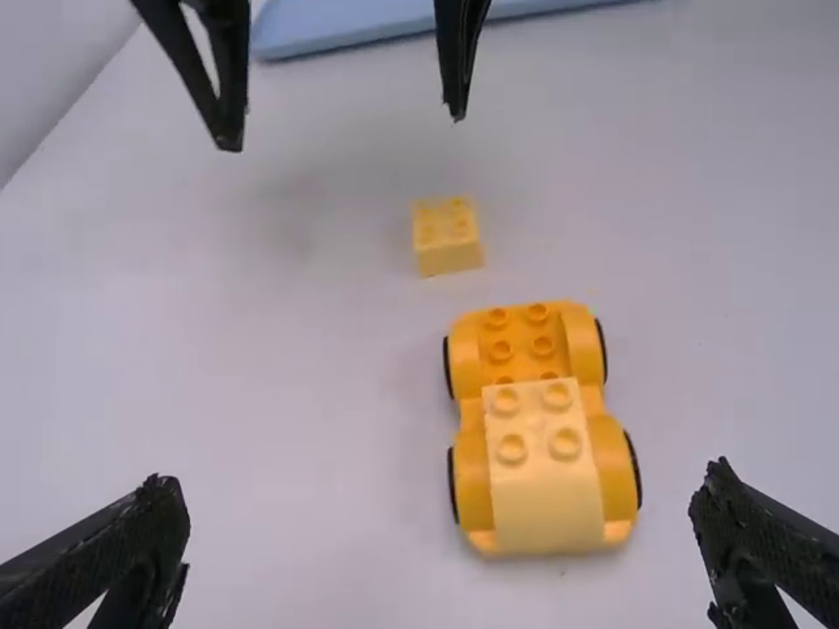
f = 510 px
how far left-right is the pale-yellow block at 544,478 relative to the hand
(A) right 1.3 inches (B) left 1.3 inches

(A) right 1.3 inches

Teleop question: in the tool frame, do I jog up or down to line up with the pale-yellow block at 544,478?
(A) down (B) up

(A) down

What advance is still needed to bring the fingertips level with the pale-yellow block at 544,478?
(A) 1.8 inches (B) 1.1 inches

(A) 1.8 inches

